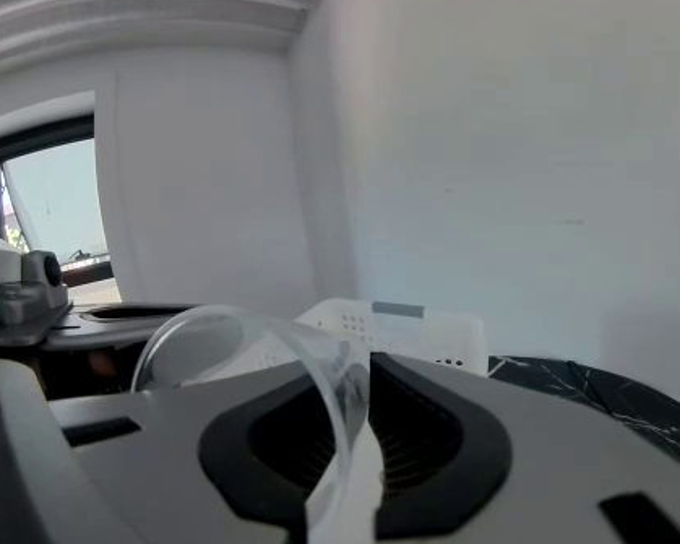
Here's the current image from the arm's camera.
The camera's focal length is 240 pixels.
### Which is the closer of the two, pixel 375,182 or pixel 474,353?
pixel 474,353

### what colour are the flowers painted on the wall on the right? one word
unpainted

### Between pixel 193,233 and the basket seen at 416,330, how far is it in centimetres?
116.4cm

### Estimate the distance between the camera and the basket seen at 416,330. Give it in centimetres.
33.7cm

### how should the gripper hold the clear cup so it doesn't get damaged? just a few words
gently, without squeezing hard

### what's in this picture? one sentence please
a grey and black gripper is by a clear plastic cup lying on its side, with a white basket behind it, pale walls around and a window on the left.

